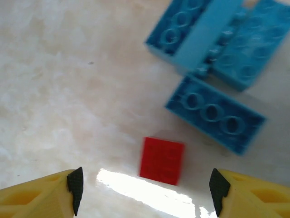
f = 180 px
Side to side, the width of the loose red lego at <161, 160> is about 3 centimetres.
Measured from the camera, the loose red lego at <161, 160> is 14 centimetres away.
